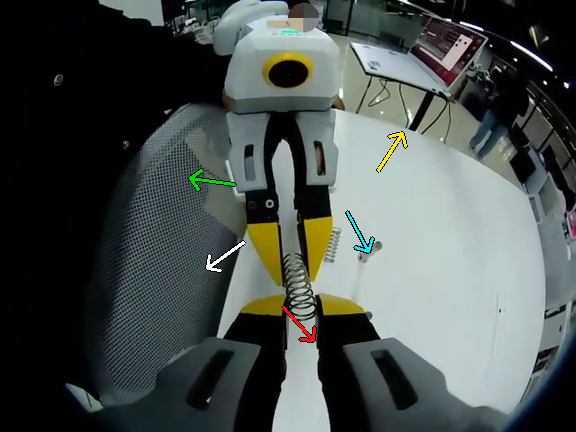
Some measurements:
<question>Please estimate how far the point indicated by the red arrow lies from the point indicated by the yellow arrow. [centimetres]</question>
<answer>52.2 cm</answer>
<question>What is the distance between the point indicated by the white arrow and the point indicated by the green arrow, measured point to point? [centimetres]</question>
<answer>13.3 cm</answer>
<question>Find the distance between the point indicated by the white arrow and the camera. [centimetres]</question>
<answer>25.6 cm</answer>
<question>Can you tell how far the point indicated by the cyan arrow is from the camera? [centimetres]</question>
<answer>24.0 cm</answer>
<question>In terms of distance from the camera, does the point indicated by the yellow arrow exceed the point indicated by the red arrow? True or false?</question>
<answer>true</answer>
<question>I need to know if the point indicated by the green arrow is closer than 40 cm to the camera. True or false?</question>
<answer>true</answer>
